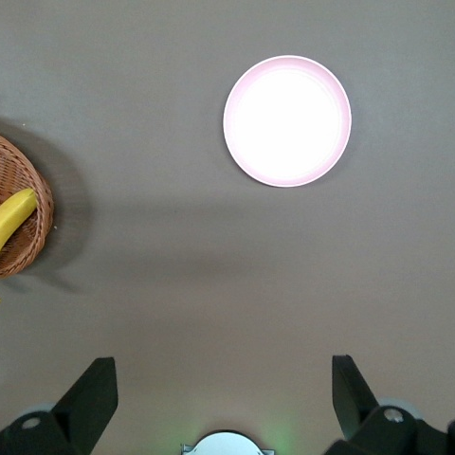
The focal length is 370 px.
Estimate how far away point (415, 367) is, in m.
0.66
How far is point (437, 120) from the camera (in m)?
0.57
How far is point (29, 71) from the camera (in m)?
0.59
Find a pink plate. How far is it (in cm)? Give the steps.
Position in the image: (287, 116)
Edges: (287, 56), (287, 186)
Apparent span = 186 - 56 = 130 px
Actual span: about 19.4 cm
Depth = focal length * actual span / apparent span = 370 * 19.4 / 130 = 55.2 cm
